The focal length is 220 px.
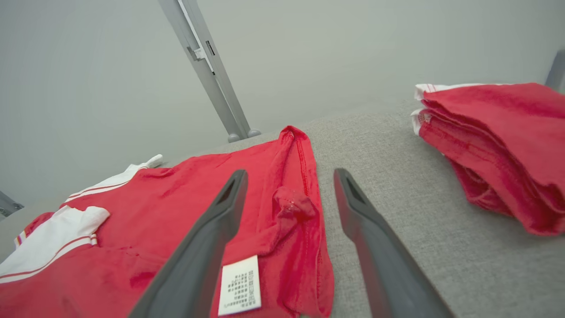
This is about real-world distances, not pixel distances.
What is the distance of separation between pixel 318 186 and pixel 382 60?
504mm

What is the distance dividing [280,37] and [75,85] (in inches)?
23.05

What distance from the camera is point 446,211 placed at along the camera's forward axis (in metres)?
0.166

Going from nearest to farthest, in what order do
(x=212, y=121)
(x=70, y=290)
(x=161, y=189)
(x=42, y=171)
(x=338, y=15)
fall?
1. (x=70, y=290)
2. (x=161, y=189)
3. (x=338, y=15)
4. (x=212, y=121)
5. (x=42, y=171)

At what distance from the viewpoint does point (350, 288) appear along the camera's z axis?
5.65 inches

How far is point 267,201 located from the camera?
0.208 m

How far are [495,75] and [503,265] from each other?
730 millimetres

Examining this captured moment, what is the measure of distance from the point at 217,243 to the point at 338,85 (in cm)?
60.5

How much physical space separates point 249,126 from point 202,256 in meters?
0.625

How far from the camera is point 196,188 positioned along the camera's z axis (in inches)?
10.93

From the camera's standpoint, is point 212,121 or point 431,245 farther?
point 212,121

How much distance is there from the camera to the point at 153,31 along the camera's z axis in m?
0.521

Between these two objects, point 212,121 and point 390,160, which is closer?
point 390,160

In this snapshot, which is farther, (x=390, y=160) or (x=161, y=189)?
(x=161, y=189)

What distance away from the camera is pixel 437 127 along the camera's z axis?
19.9cm

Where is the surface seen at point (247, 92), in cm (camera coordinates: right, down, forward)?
(-9.6, -18.3, 60.9)

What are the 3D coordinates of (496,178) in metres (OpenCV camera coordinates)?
(0.139, 0.013, 0.135)

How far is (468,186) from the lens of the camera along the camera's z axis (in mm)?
170

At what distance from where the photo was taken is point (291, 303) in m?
0.135

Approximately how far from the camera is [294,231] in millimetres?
167

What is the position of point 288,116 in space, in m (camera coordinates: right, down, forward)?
(0.020, -0.124, 0.655)

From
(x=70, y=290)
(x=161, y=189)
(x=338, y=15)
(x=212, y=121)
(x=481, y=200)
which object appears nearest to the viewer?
(x=481, y=200)

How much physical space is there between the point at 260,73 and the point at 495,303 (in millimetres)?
583
